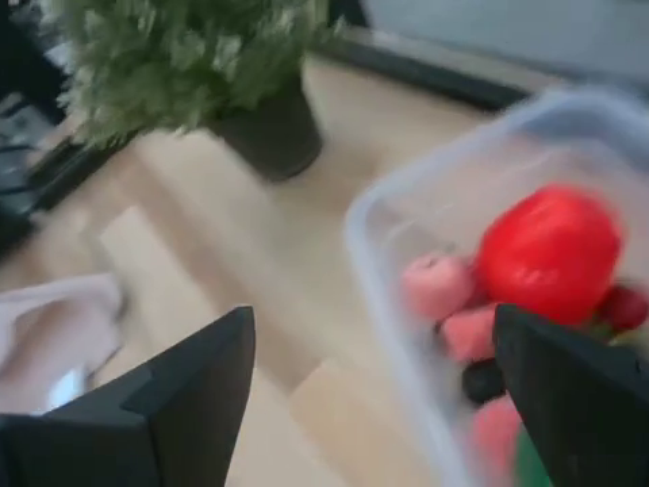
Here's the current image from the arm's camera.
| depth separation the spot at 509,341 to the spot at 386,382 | 13 cm |
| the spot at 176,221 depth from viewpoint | 38 cm |
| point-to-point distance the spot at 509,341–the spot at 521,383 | 1 cm |
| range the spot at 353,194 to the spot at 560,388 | 24 cm |
